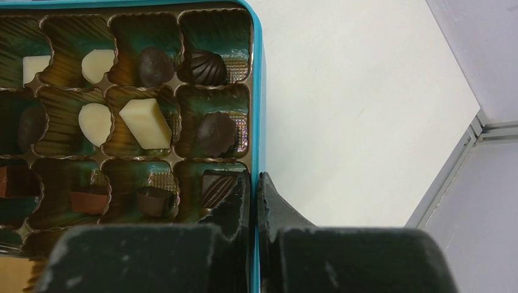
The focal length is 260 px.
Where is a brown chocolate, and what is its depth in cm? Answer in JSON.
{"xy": [88, 198], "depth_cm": 17.4}
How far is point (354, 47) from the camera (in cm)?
35.7
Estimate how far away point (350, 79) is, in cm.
35.0
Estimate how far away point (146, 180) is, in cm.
18.9
